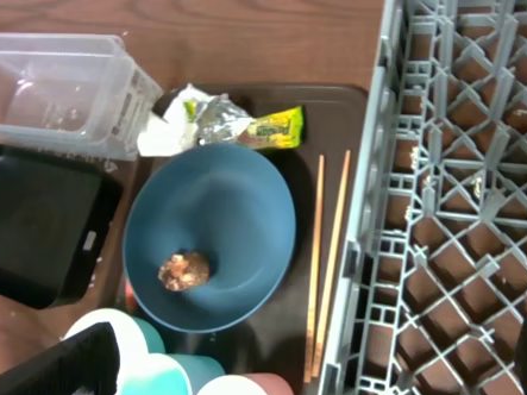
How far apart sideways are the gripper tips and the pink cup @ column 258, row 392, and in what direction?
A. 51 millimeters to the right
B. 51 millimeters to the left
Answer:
B
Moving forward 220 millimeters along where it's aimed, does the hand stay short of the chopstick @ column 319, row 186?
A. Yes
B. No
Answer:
A
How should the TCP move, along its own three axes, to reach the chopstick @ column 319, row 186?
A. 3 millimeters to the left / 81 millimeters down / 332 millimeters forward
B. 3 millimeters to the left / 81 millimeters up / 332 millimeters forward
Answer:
A
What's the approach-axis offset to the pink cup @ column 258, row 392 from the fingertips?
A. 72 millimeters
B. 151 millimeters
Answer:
B
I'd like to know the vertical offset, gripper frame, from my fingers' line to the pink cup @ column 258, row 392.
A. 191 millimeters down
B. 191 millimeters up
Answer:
A
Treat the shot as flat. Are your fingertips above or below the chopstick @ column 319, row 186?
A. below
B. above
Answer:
A
